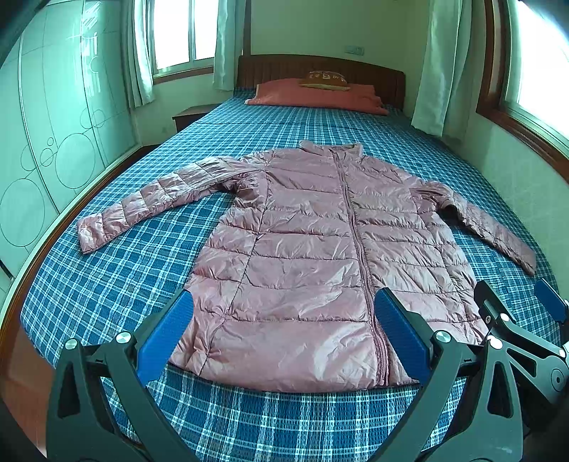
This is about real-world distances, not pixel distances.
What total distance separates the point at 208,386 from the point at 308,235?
0.923 ft

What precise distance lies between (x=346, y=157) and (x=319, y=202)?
0.889ft

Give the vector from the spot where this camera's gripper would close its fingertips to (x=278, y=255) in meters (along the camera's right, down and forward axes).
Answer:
(-0.008, 0.006, 0.216)

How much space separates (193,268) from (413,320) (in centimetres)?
31.6

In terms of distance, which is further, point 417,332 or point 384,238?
point 384,238

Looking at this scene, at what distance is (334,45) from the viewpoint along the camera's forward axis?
53.52 inches

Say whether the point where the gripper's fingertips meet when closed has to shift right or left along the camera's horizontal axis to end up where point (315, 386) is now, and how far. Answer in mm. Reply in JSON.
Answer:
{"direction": "right", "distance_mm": 32}

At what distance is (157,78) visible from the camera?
160.7 cm

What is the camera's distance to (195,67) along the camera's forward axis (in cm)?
161.7

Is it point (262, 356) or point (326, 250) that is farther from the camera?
point (326, 250)

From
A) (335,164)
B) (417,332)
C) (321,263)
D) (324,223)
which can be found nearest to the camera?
(417,332)

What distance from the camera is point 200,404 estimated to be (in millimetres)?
177

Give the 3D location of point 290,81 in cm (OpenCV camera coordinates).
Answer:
(5.3, -112.6, 138.8)

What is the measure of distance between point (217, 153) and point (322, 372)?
0.684 m

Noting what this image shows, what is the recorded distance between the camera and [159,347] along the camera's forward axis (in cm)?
7.1

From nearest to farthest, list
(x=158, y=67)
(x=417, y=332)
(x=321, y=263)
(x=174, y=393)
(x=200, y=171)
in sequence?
(x=417, y=332) < (x=174, y=393) < (x=321, y=263) < (x=200, y=171) < (x=158, y=67)

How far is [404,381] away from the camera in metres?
0.176

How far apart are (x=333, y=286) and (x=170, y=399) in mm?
266

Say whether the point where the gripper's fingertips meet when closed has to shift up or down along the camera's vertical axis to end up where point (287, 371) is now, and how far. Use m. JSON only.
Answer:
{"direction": "down", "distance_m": 0.106}

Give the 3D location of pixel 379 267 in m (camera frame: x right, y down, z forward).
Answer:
(0.151, 0.059, 0.320)

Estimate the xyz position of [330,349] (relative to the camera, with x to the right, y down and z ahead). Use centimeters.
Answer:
(5.1, 13.0, 20.8)

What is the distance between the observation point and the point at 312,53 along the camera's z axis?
1.434m

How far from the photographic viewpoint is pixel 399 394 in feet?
0.597

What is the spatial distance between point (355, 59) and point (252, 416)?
2.207 m

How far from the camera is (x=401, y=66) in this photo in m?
1.362

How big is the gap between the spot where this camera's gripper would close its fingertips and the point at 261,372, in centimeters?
12.3

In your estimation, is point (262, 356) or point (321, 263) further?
point (321, 263)
